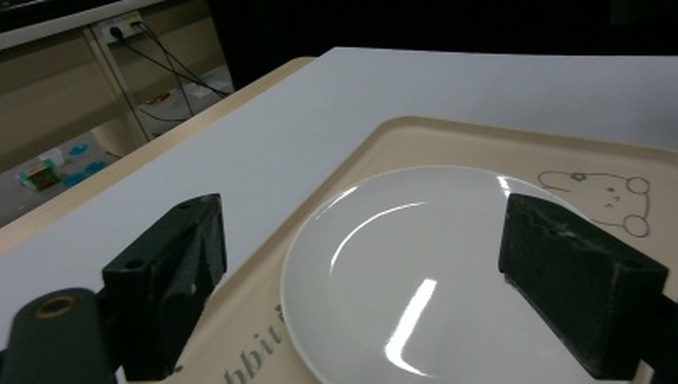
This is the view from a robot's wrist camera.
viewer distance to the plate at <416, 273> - 25 centimeters.
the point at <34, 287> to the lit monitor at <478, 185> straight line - Can't see any lit monitor.
